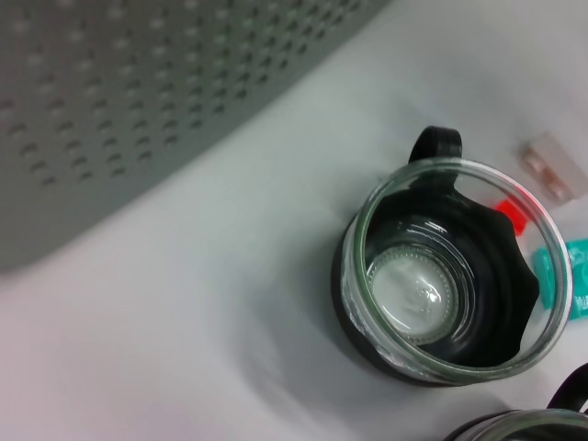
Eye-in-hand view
The real-world distance between the surface at (187, 219) and the surface at (436, 37) is approximately 0.150 meters.
As the crow flies, the surface at (475, 357) to the surface at (584, 232) is 0.089 meters.
Going straight from the surface at (141, 425) to the surface at (367, 377) covers 0.082 meters.
The surface at (367, 377) lies at roughly 0.209 meters from the camera.
The distance between the lens and the surface at (220, 171) is 0.227 meters.
From the lens, the surface at (141, 425) is about 0.191 meters away.
